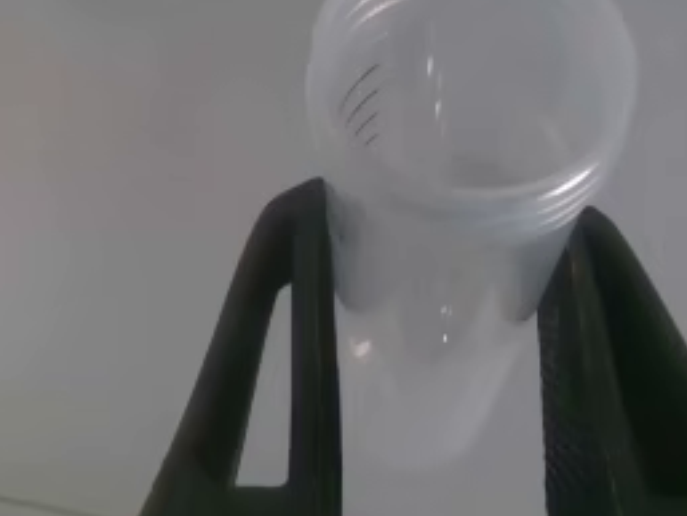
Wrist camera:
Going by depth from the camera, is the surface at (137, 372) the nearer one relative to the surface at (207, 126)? no
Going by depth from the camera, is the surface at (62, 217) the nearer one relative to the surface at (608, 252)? no
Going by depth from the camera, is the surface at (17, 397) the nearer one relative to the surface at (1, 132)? no
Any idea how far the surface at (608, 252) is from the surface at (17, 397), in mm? 307 mm
